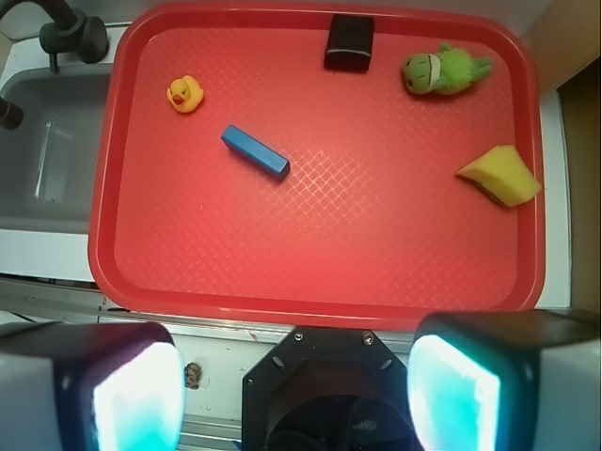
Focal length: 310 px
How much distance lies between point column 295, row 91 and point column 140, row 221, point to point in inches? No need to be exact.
about 8 in
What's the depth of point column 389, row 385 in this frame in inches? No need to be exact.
about 11 in
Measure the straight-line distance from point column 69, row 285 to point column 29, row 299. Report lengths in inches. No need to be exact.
about 2 in
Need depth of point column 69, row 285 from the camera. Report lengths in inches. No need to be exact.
about 12 in
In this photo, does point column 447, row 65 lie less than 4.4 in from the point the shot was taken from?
nope
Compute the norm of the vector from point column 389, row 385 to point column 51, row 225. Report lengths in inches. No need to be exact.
about 15 in
